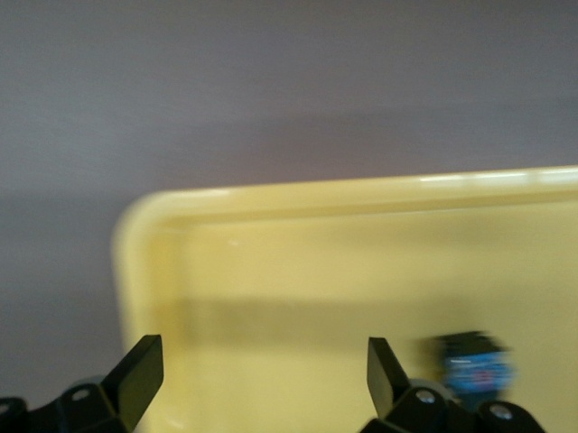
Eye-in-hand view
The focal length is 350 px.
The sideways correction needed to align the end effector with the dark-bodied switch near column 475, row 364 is 0.122 meters right.
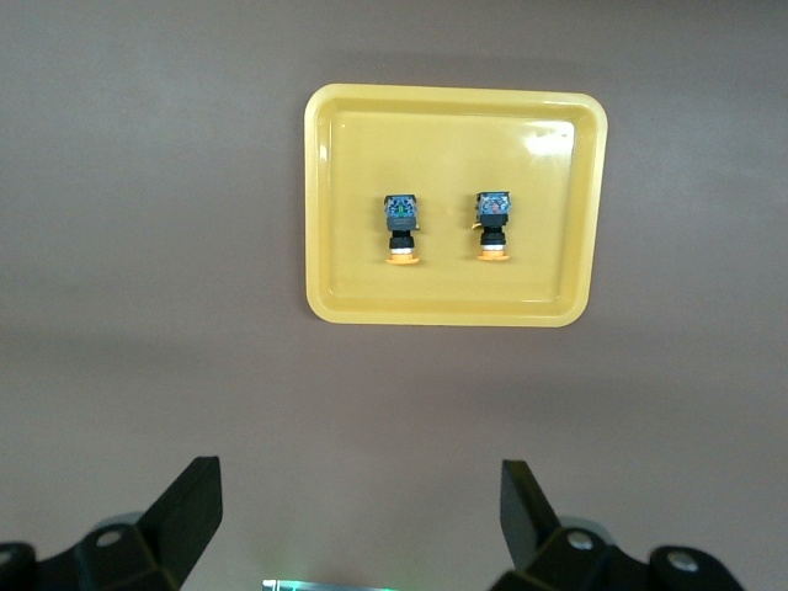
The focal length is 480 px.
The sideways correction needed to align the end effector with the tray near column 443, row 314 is 0.070 meters right.
